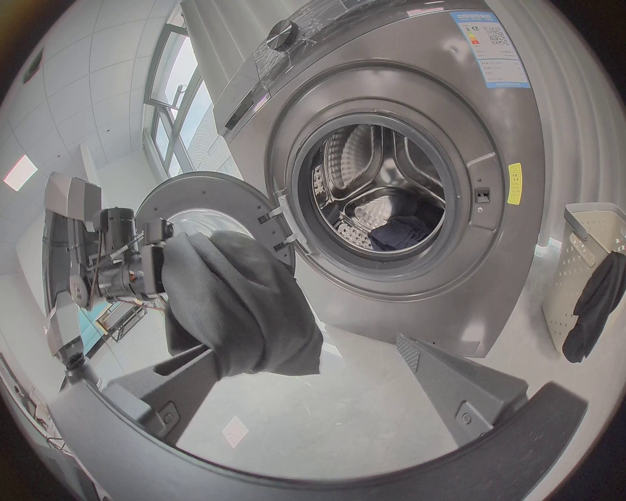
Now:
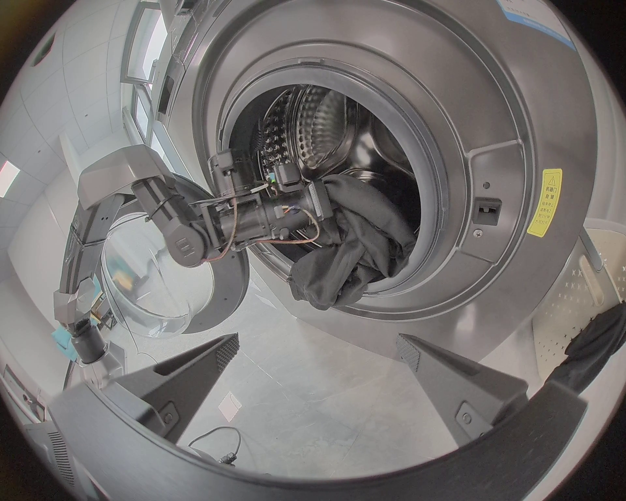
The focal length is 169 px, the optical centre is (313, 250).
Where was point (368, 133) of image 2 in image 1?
[390, 158]
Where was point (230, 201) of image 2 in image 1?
moved
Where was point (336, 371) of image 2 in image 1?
[371, 369]
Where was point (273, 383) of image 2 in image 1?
[306, 387]
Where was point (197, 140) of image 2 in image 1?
[266, 153]
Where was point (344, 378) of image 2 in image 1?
[379, 374]
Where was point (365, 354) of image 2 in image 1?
[397, 350]
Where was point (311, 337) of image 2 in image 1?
[342, 340]
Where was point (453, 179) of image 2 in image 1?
[461, 178]
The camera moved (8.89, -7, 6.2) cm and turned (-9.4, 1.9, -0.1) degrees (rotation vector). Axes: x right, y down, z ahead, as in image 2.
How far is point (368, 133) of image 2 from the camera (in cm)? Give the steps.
In image 1: (390, 158)
Lens distortion: too large to triangulate
Depth ~ 32.7 cm
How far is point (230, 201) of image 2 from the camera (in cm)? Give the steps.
In image 1: it moved, so can't triangulate
Depth ~ 17.6 cm
